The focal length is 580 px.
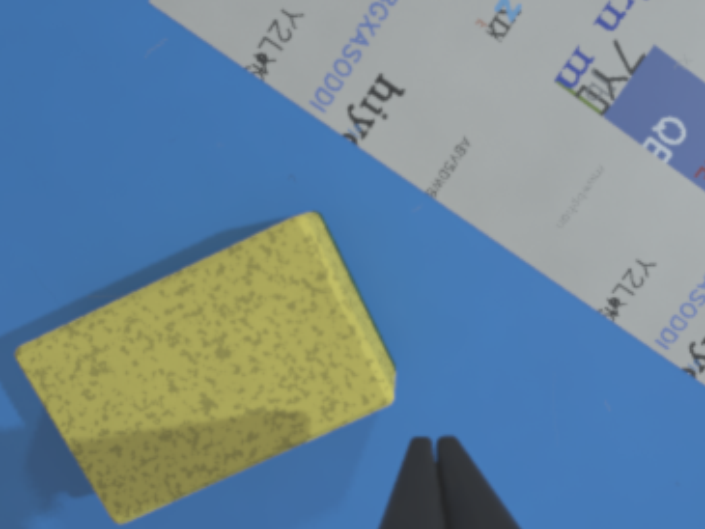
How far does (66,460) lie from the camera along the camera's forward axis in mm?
202

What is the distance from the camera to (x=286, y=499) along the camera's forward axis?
19.7 cm

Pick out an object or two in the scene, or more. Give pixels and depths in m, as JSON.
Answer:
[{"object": "sponge", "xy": [213, 367], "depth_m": 0.162}]

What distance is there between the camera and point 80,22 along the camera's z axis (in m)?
0.181

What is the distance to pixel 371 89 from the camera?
175 millimetres

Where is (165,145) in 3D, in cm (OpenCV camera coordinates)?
(-5.6, -3.6, 18.4)

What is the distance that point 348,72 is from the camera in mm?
175

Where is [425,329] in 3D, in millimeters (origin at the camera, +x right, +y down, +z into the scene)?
(24, 21, 184)

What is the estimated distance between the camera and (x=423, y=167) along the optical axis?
17.7cm

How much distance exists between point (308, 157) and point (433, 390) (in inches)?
3.30

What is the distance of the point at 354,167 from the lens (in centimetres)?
17.9

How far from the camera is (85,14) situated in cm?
18.1

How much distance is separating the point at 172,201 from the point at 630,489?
0.175 meters
